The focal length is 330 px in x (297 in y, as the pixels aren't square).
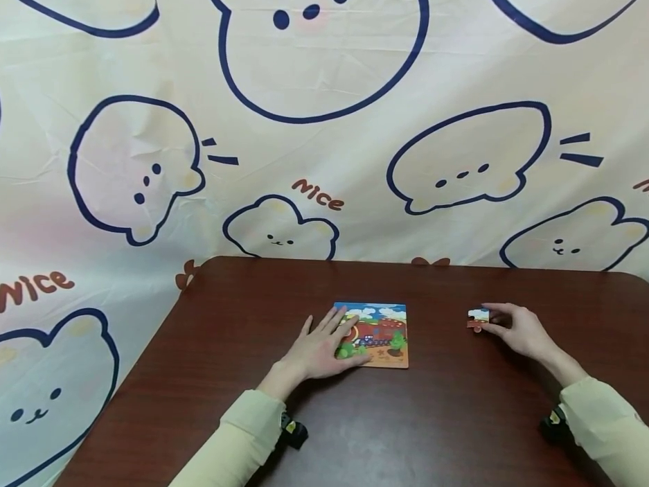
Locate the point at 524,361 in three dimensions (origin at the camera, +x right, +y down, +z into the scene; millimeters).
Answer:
(341, 224, 541)

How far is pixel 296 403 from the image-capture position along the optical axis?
545 mm

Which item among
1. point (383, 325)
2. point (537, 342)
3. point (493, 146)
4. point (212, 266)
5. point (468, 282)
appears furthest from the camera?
point (212, 266)

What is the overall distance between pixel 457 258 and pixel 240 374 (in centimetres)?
51.4

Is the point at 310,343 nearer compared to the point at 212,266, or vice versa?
the point at 310,343

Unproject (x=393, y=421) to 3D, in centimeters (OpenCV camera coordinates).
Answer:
(10.6, 30.3, 50.0)

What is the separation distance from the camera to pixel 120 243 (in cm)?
55.4

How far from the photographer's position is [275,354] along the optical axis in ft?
2.007

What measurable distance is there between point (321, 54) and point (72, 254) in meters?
0.453

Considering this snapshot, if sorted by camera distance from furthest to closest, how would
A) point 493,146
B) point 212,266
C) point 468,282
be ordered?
point 212,266 → point 468,282 → point 493,146

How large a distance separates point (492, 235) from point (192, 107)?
62.3 centimetres

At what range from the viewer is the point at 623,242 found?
2.012ft

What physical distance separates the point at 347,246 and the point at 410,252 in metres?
0.144

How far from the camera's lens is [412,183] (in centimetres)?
58.9

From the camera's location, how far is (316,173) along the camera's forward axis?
0.601m

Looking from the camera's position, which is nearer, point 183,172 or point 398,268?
point 183,172

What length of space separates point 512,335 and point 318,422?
0.344 meters

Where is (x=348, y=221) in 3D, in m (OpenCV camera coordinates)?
(0.051, -0.051, 0.680)

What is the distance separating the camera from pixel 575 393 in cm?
40.6

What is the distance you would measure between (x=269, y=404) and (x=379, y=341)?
23.5cm

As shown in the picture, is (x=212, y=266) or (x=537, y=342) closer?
(x=537, y=342)

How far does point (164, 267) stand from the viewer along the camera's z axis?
2.207 feet

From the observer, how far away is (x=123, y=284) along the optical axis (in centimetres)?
56.7
